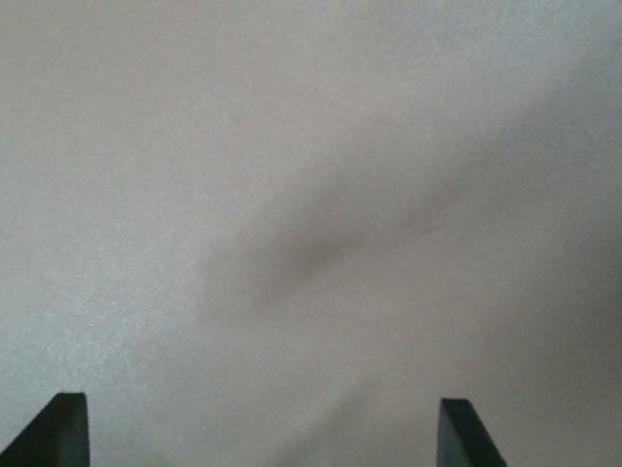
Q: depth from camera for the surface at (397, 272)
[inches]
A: It's 8.8 in away.
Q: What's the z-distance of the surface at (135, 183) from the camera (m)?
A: Approximately 0.226 m.
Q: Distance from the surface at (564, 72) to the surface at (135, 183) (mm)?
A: I'd say 163 mm.
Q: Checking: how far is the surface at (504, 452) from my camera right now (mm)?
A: It's about 230 mm away.
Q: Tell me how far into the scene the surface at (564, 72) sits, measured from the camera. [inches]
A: I'd estimate 8.3 in.
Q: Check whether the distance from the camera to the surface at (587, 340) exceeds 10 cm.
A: yes
